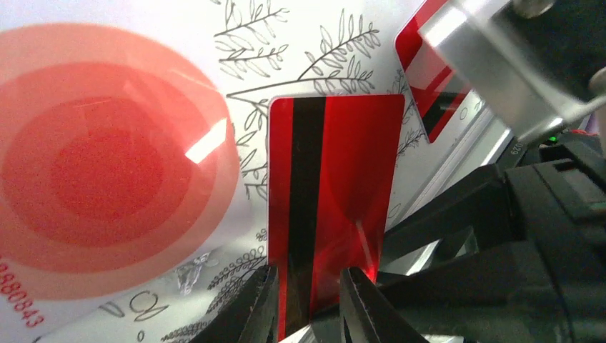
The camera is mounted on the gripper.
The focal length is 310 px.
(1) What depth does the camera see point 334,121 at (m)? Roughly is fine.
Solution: 0.09 m
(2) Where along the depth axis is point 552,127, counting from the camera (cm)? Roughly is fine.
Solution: 6 cm
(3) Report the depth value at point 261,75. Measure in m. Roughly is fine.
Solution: 0.07 m
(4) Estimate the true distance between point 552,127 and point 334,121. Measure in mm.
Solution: 52 mm
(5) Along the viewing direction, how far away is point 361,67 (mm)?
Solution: 93 mm
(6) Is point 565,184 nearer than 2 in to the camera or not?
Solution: no
